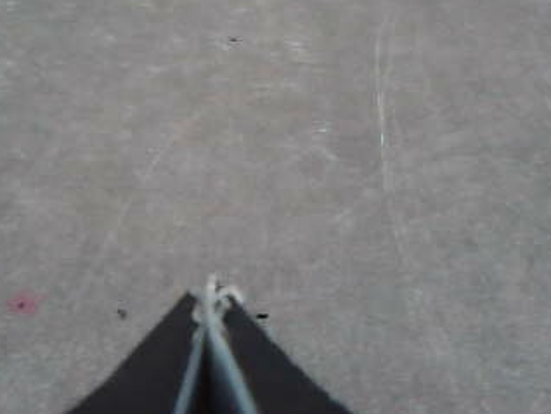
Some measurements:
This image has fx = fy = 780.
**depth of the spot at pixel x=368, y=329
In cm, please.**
30.5 cm from the camera.

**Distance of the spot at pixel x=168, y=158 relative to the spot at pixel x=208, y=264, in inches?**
Straight line: 3.1 in.

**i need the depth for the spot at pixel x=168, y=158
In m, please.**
Roughly 0.378 m from the viewpoint.

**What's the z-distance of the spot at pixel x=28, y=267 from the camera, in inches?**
Approximately 11.9 in.

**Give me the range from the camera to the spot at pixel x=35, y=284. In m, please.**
Roughly 0.297 m from the viewpoint.

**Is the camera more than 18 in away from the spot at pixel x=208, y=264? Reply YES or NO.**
NO

